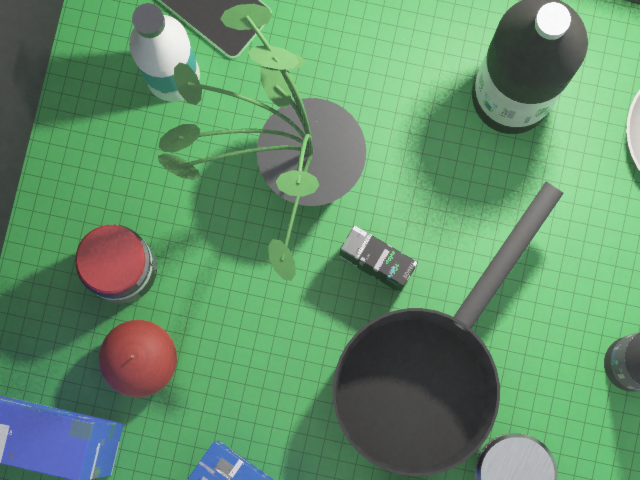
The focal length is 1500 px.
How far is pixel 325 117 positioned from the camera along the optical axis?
1.551 meters

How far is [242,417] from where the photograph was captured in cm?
161.5

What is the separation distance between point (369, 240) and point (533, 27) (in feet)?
0.997

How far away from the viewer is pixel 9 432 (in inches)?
55.24

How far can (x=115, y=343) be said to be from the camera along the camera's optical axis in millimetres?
1556

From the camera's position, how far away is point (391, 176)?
5.401 feet

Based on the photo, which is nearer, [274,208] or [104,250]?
[104,250]

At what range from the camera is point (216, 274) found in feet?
5.361

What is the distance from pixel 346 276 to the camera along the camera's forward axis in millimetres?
1633

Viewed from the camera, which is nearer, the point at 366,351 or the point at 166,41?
the point at 166,41

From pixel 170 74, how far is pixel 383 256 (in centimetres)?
28.8

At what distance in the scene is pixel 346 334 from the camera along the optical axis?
1.625 m

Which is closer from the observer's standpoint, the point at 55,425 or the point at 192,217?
the point at 55,425

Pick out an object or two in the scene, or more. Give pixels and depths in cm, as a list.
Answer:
- pot (429,373): 161.5 cm

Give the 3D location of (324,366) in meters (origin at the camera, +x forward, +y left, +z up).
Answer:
(1.621, -0.005, -0.136)

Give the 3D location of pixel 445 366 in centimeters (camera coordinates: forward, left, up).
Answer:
(161.6, -13.5, -13.6)

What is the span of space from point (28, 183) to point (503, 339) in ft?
1.788

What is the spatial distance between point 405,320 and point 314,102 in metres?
0.258
